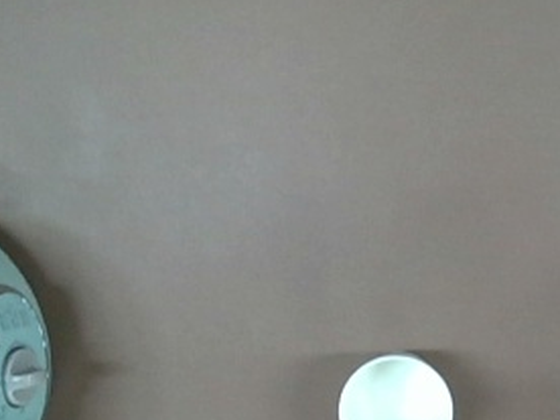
Input: i need the depth for the point at (528, 416)
Answer in mm.
Output: about 578mm
Input: Estimate the true distance between the point at (13, 145) and the point at (305, 76). Answer in mm.
Output: about 229mm
Input: In this picture, how far from the camera is the point at (295, 388) in mm?
Output: about 609mm
Input: How far away does the point at (122, 86) sit from the point where this was shot in mm?
Output: about 635mm
